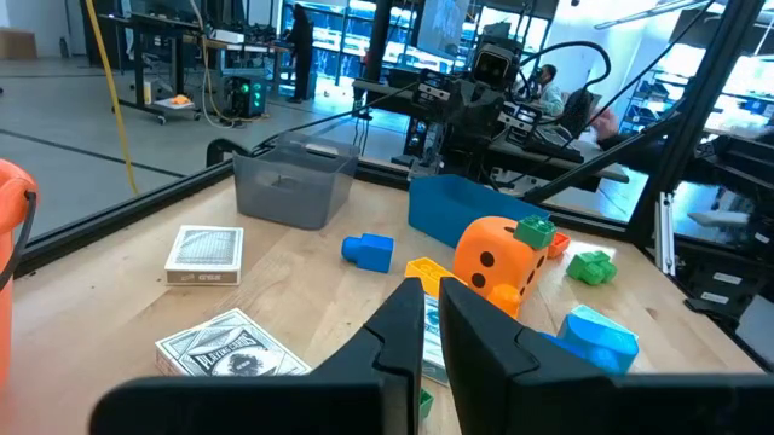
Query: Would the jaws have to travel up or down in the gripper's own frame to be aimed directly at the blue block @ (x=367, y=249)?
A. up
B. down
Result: B
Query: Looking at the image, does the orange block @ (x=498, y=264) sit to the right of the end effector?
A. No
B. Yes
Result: B
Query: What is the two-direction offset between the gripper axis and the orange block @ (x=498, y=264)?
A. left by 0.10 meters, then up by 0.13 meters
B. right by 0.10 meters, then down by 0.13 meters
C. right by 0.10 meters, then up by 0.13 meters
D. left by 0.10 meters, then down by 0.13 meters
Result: B
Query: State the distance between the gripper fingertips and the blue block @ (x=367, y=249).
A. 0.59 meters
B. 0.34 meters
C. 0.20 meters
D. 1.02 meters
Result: B
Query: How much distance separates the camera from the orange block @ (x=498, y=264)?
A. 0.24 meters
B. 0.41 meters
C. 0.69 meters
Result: B
